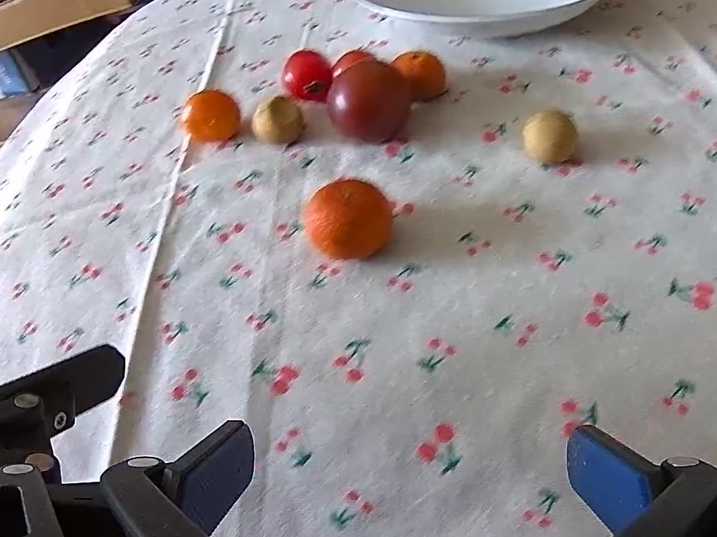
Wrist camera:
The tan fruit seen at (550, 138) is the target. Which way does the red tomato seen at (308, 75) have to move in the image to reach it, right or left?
right
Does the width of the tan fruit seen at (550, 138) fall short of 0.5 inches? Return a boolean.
false
